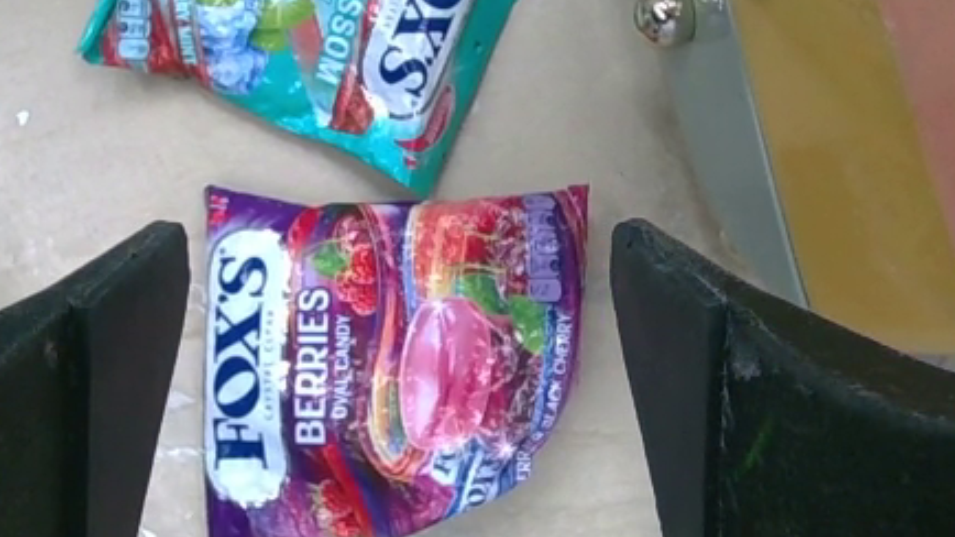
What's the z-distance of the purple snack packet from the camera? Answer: 30.2 cm
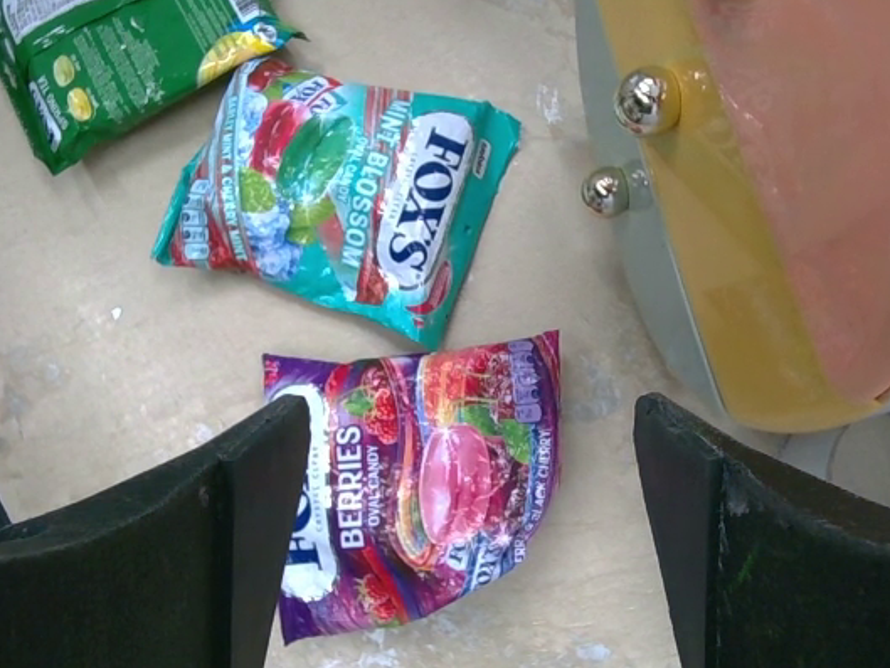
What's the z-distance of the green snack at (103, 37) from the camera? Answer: 34.6 cm
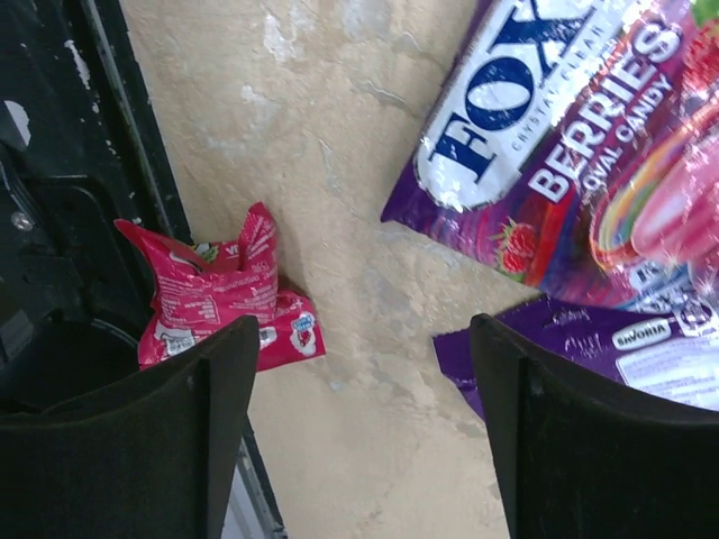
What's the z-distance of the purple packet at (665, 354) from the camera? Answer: 19.1 cm
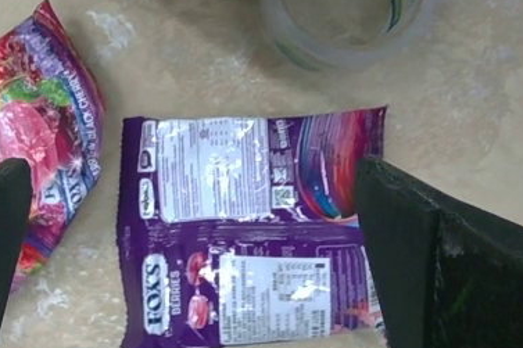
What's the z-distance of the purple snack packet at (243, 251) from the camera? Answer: 30.0 cm
